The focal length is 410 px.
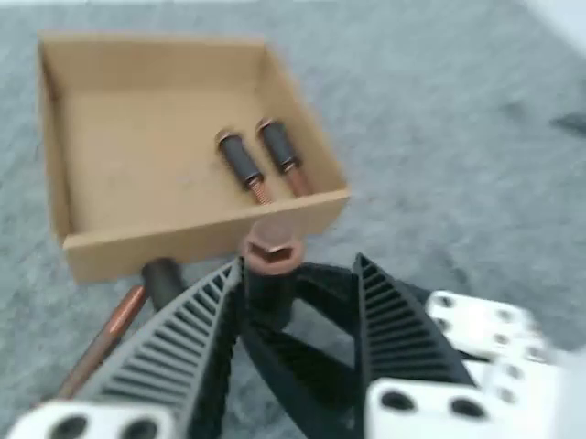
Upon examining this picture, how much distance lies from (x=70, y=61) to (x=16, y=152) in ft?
0.215

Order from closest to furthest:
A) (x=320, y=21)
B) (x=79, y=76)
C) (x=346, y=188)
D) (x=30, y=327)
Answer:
(x=30, y=327) < (x=346, y=188) < (x=79, y=76) < (x=320, y=21)

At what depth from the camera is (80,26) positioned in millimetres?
332

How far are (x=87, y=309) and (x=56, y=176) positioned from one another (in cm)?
6.9

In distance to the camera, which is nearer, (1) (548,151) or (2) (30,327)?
(2) (30,327)

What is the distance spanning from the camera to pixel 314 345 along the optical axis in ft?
0.706

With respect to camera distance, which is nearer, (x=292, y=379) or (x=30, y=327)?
(x=292, y=379)

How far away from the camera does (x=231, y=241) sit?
22.7 centimetres

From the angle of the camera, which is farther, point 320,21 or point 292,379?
point 320,21

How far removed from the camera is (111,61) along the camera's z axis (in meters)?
0.272

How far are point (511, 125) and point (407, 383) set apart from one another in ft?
1.285

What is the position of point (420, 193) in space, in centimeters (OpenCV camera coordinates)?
(9.5, -2.1, 30.7)

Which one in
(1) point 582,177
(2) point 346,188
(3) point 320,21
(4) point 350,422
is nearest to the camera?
(4) point 350,422

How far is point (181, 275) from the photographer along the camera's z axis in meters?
0.222

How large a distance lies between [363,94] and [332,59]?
5.3 centimetres

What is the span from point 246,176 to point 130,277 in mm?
91

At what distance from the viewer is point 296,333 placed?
0.712 feet

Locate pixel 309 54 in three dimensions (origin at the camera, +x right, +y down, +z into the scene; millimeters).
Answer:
(17, -157, 389)

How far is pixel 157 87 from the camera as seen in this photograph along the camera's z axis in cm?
30.0

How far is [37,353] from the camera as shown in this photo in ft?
0.603

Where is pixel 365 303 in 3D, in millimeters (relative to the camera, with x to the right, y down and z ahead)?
(19, 21, 108)

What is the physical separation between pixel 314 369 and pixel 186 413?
0.196ft

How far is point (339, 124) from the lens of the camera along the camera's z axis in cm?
33.5
